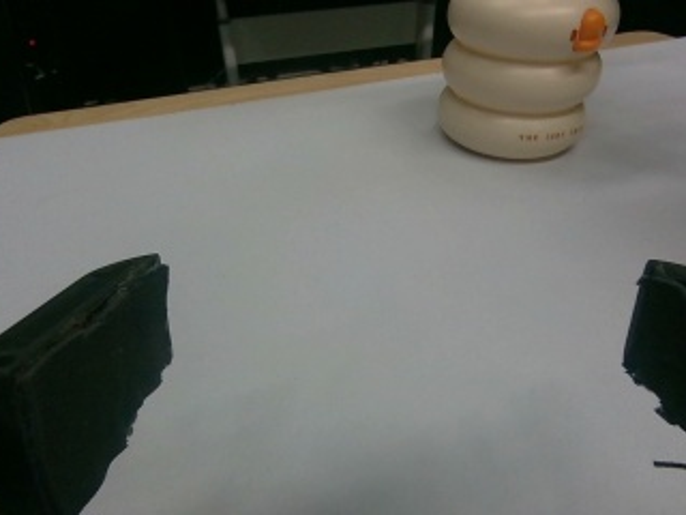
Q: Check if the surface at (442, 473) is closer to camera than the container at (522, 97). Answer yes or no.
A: yes
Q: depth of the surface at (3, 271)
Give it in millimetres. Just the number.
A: 239
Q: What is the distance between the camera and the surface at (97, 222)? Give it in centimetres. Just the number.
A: 27.1
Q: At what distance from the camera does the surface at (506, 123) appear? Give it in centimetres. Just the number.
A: 29.5
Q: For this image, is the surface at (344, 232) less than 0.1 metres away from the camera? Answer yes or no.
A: no
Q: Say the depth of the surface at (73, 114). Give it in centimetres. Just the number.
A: 44.2
